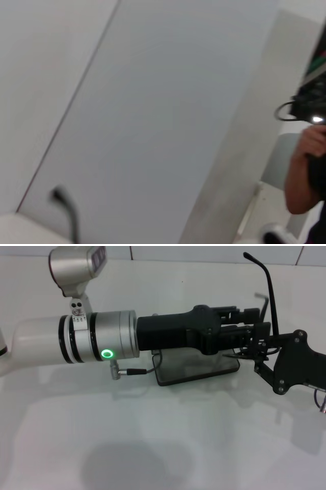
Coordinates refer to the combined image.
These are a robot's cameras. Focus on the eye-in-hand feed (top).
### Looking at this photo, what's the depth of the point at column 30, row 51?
536 mm

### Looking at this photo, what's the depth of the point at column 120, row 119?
742 mm

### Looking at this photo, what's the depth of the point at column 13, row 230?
622 mm

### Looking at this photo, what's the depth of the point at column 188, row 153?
744 mm

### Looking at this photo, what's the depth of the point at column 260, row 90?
1530 mm

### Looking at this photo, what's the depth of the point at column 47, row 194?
727 mm

